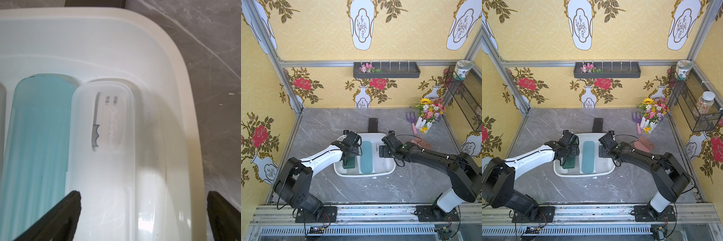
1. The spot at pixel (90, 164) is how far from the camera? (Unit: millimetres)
~158 mm
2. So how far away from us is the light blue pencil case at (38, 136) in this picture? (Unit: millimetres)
~175 mm
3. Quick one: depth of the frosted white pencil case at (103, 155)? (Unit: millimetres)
~156 mm
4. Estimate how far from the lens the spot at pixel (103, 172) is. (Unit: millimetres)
~153 mm
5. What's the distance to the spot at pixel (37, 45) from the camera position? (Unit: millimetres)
~141 mm
